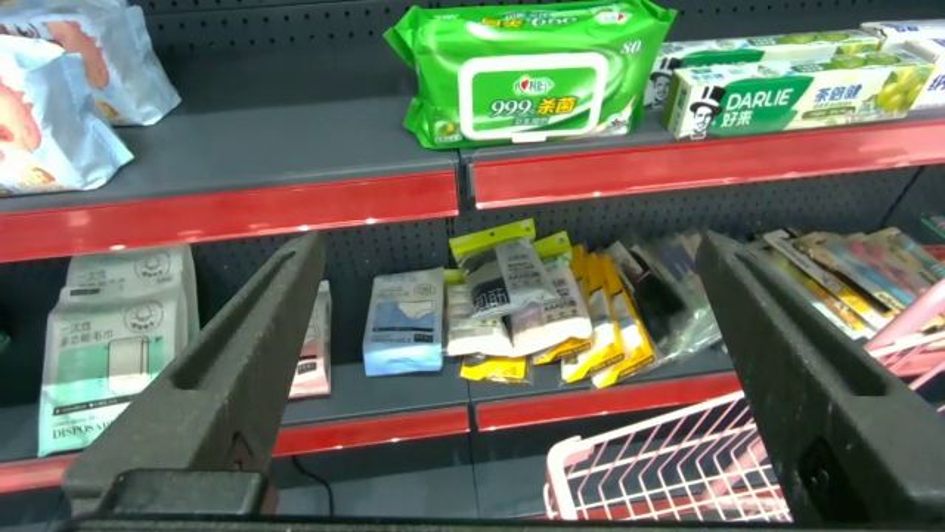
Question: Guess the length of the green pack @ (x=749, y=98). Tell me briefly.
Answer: Lengthwise, the green pack @ (x=749, y=98) comes in at around 23.1 centimetres.

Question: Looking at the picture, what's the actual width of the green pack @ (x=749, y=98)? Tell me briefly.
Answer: The true width of the green pack @ (x=749, y=98) is 5.5 centimetres.

